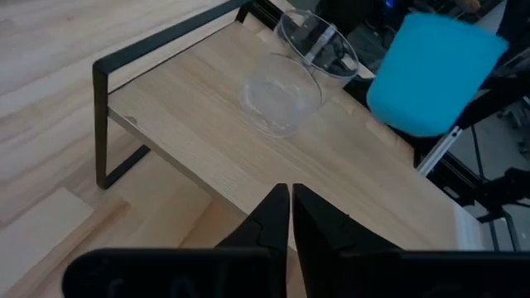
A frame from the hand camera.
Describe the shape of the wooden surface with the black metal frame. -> Flat and rectangular
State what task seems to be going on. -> The gripper seems to be handling or approaching cups around a small wooden table or shelf.
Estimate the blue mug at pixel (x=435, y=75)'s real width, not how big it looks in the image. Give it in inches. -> 3.2 inches
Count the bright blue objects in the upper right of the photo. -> There is one bright blue object.
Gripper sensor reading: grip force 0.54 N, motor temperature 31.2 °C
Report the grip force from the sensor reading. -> The grip force is 0.54 N.
